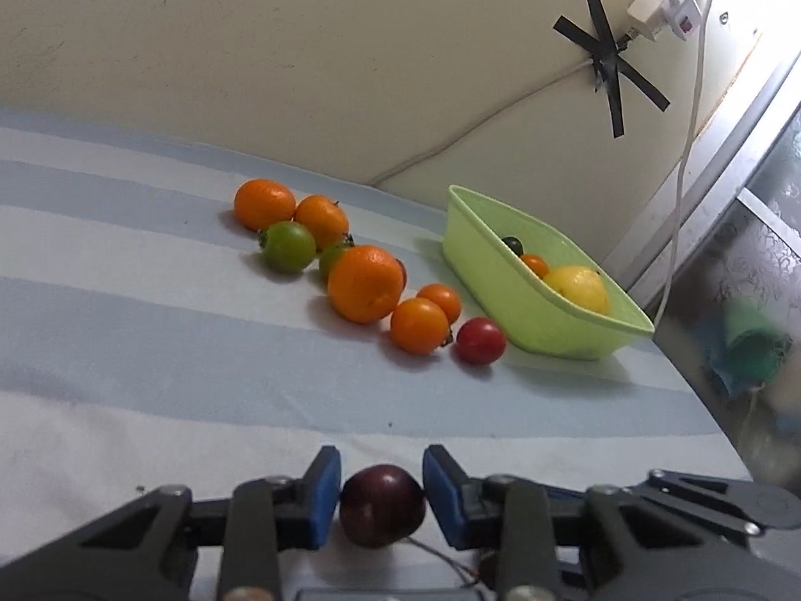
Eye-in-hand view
Compared with the lemon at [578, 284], which side edge of the frame is the smaller orange fruit at [418, 327] closer to, right or left?
[A] left
[B] right
A
If the robot visits the smaller orange fruit at [418, 327] first and then the lemon, which way does it travel between them, right or left?
[A] left
[B] right
B
After exchanging the two side halves of this picture, would the right half contain the part of the green basket at [536, 315]?
[A] no
[B] yes
A
